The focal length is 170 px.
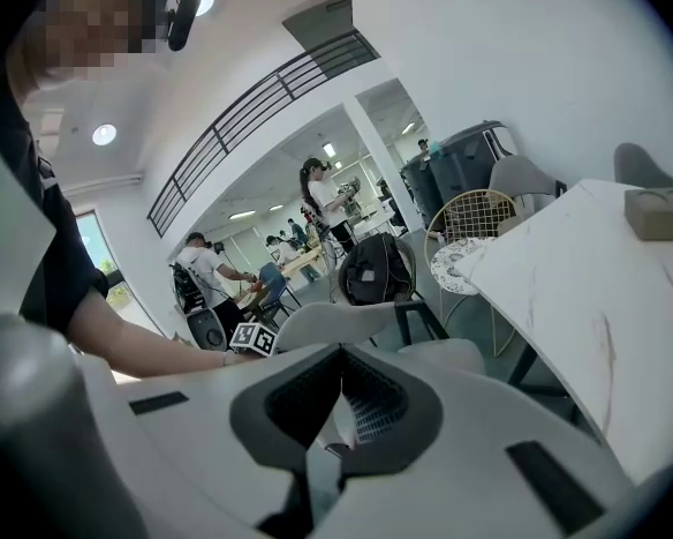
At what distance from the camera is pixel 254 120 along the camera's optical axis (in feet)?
7.680

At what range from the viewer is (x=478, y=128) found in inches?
31.13

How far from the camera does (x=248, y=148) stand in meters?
2.460

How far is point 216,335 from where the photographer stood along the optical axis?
140.8 centimetres

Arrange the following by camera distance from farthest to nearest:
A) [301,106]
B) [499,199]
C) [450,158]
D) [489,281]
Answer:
[301,106] > [450,158] > [499,199] > [489,281]

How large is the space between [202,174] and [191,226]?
1.190 metres

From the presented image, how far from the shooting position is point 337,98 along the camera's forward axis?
2.010 meters

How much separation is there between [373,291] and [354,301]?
14.3 cm

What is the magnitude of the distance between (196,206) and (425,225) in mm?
4416

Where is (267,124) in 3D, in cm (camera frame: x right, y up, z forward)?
(-118.2, 241.4, 225.8)

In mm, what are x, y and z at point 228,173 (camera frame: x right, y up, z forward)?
(-2031, 1754, 2679)

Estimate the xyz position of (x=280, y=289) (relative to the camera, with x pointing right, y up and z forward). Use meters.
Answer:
(-0.794, -0.282, 2.405)

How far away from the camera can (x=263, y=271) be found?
8.413 feet

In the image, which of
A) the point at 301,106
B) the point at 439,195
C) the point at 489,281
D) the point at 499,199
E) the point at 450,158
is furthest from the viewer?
the point at 301,106

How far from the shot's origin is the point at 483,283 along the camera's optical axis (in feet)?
0.998

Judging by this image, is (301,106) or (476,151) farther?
(301,106)

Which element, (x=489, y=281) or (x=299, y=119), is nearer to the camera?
(x=489, y=281)

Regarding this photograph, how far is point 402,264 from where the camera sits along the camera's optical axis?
1135mm

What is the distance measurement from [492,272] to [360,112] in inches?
118.99

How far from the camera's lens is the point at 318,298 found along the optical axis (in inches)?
106.60

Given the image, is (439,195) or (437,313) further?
(439,195)

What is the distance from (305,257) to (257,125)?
2730mm

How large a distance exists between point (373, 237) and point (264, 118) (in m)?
3.082
